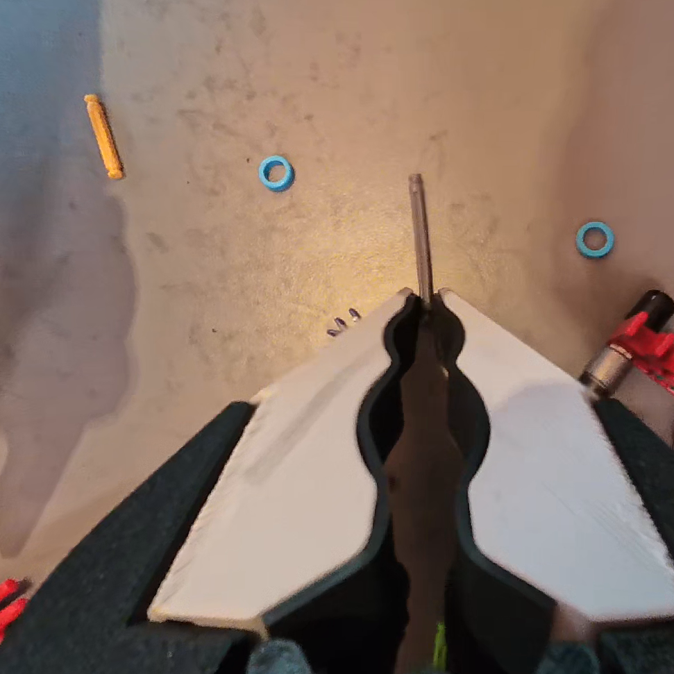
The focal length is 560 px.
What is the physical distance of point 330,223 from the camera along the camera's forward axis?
16.2 cm

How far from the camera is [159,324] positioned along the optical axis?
0.566ft

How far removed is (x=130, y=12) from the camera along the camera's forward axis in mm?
185

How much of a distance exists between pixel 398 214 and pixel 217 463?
9.5 cm

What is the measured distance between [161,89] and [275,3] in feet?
0.138

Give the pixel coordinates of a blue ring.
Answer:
(276, 173)

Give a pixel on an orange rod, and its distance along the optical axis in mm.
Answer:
(103, 136), 178 mm

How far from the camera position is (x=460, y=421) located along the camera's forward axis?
103 millimetres

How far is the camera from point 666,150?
139 mm

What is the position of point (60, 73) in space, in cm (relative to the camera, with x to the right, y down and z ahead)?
(-8.0, -7.9, 18.9)

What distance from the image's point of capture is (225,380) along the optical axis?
0.166 metres

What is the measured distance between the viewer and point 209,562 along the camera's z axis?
0.072 metres

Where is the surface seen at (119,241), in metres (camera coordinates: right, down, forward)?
(-0.061, -0.027, 0.179)

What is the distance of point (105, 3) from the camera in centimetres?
18.8

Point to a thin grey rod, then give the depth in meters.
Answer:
(420, 230), 0.153 meters
